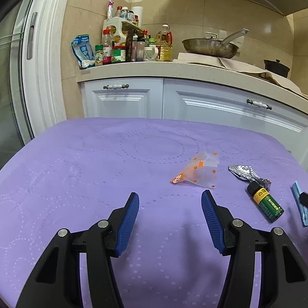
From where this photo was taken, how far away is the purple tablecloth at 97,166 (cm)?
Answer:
about 23.8 centimeters
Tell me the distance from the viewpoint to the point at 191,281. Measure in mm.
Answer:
about 94 millimeters
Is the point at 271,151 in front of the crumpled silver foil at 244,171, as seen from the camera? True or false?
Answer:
false
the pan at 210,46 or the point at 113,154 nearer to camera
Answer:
the point at 113,154
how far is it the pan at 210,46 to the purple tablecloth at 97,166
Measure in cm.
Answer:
about 70.2 centimeters
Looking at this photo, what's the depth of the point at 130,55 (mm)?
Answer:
about 556 millimeters
